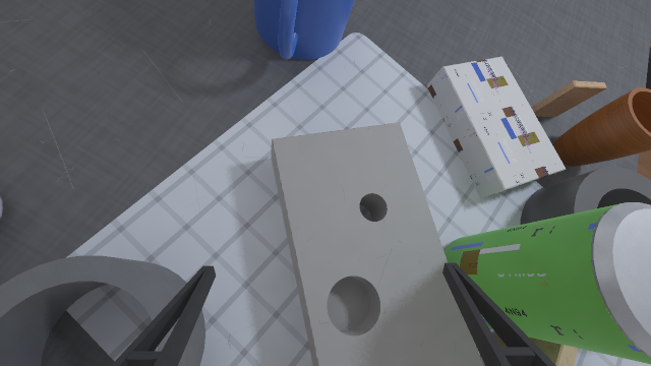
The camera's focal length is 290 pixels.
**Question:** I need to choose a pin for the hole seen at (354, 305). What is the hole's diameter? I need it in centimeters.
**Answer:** 3.4 cm.

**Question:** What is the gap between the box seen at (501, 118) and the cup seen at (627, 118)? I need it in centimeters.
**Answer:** 3.4 cm.

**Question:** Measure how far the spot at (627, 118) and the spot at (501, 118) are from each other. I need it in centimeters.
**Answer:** 8.6 cm.

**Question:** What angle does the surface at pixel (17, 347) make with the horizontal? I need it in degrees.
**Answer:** 90°.

